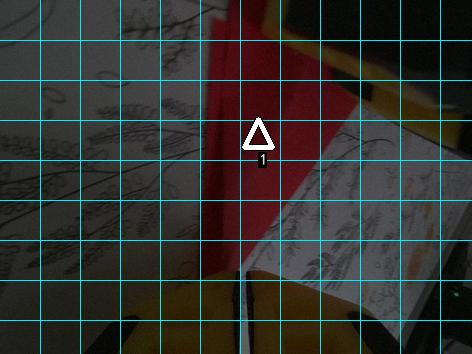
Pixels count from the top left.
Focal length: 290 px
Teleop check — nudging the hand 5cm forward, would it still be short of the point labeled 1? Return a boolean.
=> False
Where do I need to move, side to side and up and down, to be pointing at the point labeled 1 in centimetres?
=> Right: 0.5cm, then up: 4.4cm.
